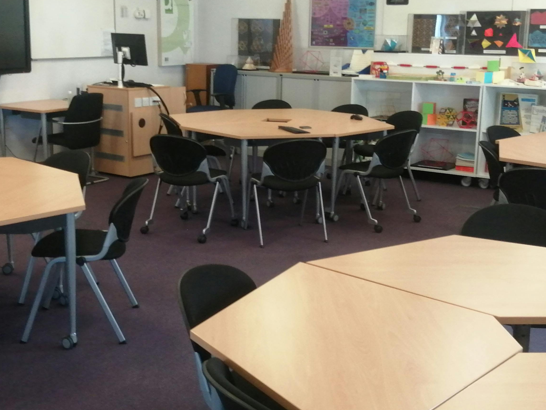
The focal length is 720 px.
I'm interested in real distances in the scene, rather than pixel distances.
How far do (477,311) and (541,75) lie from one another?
579 cm

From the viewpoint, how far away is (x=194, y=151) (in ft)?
18.0

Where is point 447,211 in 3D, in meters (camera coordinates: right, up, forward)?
(1.59, -0.06, 6.63)

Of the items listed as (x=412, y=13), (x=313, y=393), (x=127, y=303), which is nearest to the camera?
(x=313, y=393)

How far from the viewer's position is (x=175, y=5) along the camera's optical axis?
942cm

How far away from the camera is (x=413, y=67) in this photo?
26.3 ft

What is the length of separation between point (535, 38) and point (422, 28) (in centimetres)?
122

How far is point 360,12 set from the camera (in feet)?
27.8

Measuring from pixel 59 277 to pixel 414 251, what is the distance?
7.68ft

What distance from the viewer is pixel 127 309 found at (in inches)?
168

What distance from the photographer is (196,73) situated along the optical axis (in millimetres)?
9336

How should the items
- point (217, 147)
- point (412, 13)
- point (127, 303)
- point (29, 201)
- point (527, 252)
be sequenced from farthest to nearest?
point (412, 13), point (217, 147), point (127, 303), point (29, 201), point (527, 252)

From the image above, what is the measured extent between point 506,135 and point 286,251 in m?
2.19

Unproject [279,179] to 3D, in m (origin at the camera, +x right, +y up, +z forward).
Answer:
(0.05, 0.20, 5.57)

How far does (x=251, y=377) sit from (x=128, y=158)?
611 centimetres

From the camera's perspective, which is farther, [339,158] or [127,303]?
[339,158]

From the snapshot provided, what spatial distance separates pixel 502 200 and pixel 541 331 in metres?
1.87

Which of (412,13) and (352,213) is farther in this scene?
(412,13)

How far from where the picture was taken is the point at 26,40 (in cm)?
724

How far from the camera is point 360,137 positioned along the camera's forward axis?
25.6 ft

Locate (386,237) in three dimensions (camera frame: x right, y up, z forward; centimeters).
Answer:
(90, -26, 579)

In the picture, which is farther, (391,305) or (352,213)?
(352,213)

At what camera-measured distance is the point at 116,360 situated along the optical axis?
364 cm
